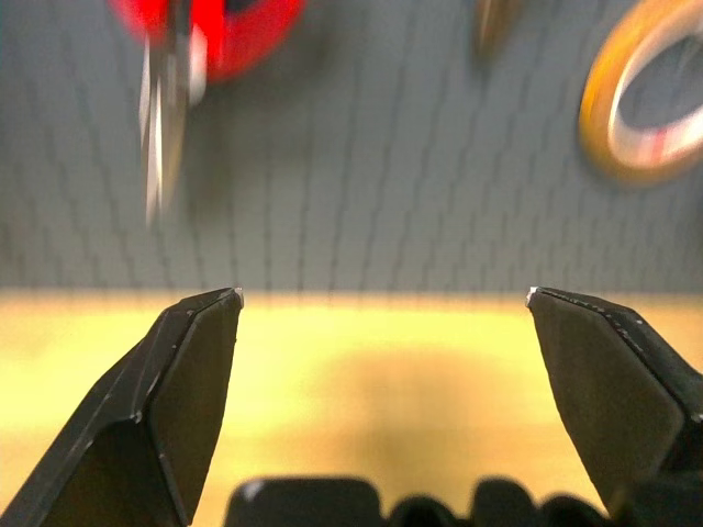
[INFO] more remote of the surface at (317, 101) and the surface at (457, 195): The surface at (457, 195)
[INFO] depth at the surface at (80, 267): 31.3 cm
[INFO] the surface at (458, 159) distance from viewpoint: 27.6 cm
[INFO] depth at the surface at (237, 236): 30.3 cm
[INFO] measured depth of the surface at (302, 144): 25.6 cm
